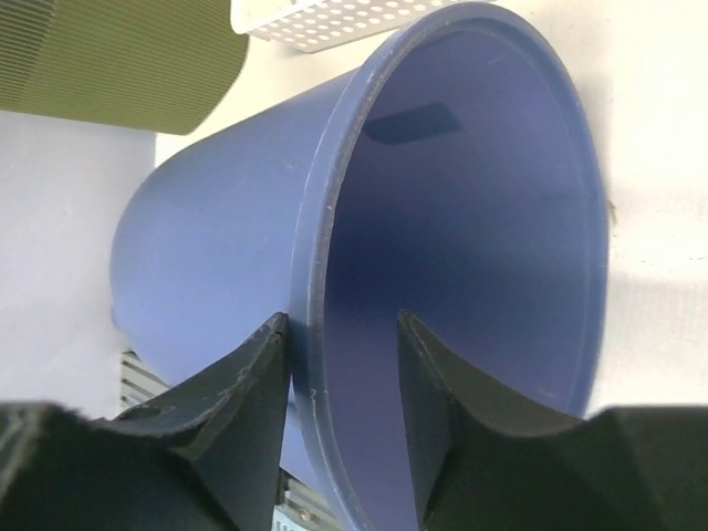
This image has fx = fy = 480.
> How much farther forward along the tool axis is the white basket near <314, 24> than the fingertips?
~339 millimeters
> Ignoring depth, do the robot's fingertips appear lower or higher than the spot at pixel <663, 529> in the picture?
higher
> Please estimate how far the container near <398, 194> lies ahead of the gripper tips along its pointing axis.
~138 millimeters
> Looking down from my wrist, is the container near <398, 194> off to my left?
no
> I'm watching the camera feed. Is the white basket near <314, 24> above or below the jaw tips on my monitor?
above
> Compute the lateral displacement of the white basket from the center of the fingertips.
left by 31 millimeters
